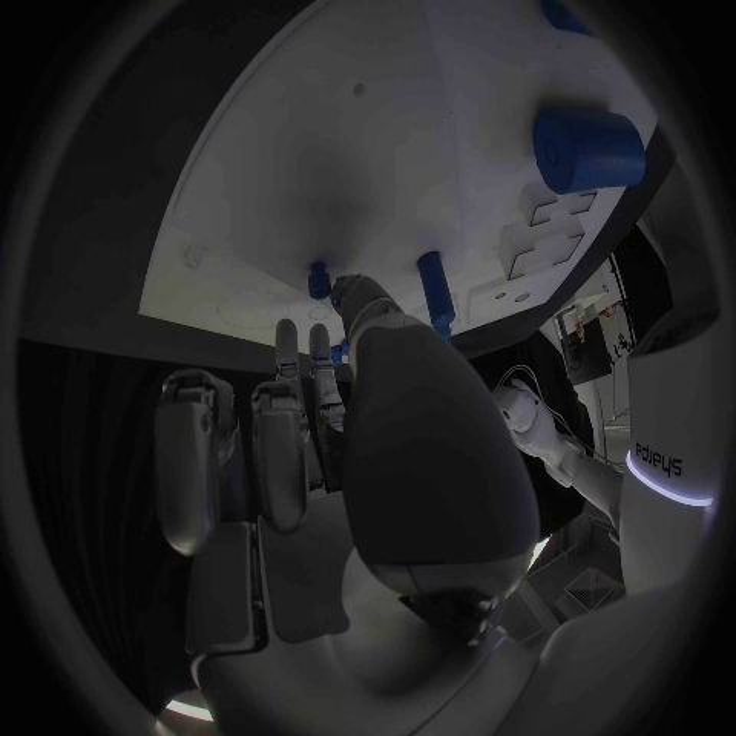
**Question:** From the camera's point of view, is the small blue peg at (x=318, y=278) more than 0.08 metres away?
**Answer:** Yep

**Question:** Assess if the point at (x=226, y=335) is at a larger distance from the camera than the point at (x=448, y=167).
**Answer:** Yep

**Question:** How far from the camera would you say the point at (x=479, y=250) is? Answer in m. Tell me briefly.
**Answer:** I'd say 0.141 metres.

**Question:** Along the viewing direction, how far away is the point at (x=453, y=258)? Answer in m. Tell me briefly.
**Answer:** Estimated at 0.126 metres.

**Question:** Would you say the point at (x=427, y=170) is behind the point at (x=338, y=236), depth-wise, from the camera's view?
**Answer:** Nope

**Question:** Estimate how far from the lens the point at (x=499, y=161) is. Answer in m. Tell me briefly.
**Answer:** Estimated at 0.072 metres.

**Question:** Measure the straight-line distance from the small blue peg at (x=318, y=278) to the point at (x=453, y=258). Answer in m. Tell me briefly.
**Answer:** They're about 0.091 metres apart.

